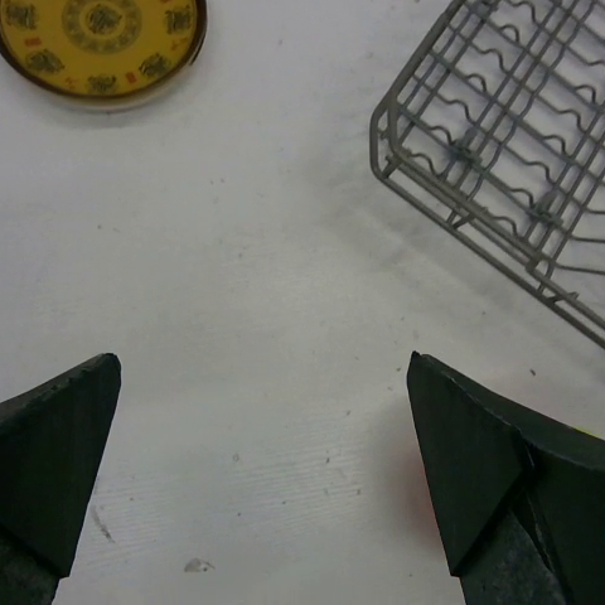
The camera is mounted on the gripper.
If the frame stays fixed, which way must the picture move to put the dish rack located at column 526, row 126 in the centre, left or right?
Left.

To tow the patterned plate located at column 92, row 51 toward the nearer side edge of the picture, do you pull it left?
Yes.

